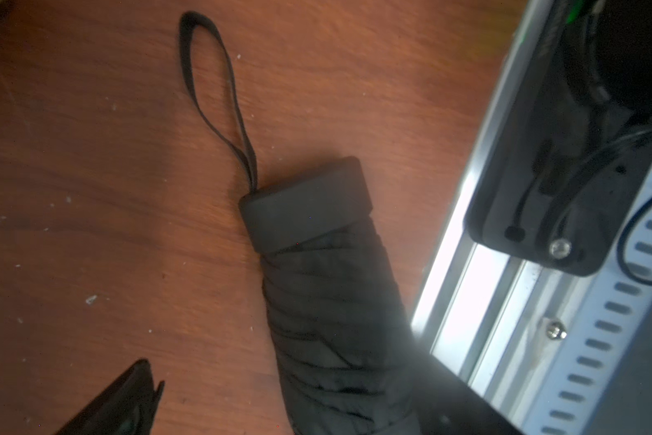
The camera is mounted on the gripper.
**What's the approach-axis offset to the aluminium rail @ (449, 295) from the fingertips? I need it in mm.**
51 mm

**What distance along the pointing axis separates the jaws from the black folded umbrella @ (329, 295)? I need it in mm.**
27 mm

**Lateral offset direction of the black folded umbrella @ (329, 295) relative to the TCP: left or right?**
right

**Is the aluminium rail @ (449, 295) left or right of the gripper, and by how much? I need it in mm.**
right by 87 mm

